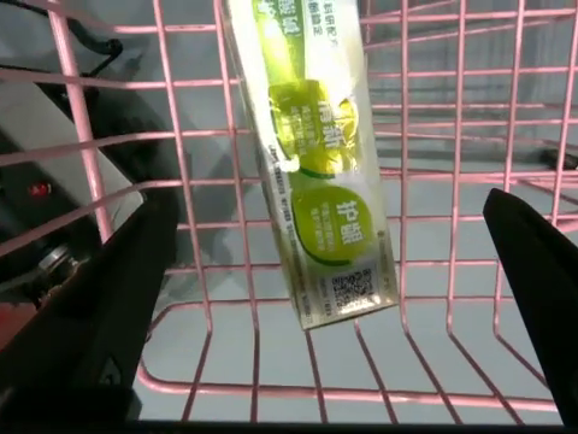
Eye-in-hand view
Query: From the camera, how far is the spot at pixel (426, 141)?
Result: 699mm.
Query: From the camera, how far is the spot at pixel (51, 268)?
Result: 636mm.
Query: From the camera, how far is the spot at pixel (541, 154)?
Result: 676mm.
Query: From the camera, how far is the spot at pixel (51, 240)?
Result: 629mm.
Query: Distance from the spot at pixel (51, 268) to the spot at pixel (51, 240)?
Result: 46mm.
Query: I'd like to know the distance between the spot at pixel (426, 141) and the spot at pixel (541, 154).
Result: 199mm.
